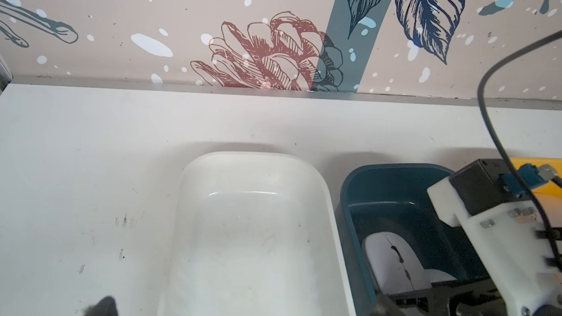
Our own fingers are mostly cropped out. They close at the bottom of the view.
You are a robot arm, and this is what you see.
Relative to the end effector, the white storage box seen at x=328, y=220 falls on the right.
Looking down the gripper's axis, the fingertips are behind the white storage box seen at x=328, y=220 by 15.6 centimetres.
